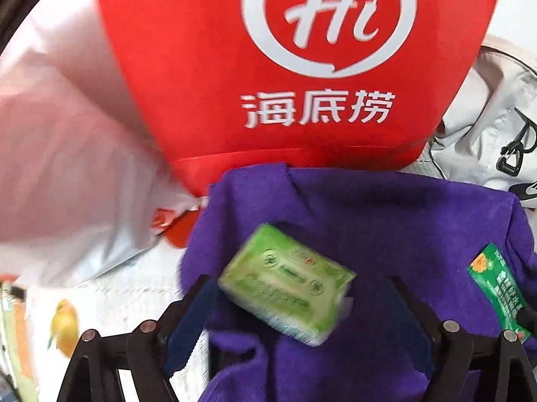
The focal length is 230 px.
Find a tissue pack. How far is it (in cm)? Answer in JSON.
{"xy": [286, 285], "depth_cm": 13.8}
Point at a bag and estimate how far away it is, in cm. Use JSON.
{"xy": [303, 65], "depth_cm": 10.5}
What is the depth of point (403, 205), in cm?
19.9
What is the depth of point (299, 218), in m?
0.184
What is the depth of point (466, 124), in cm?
17.4
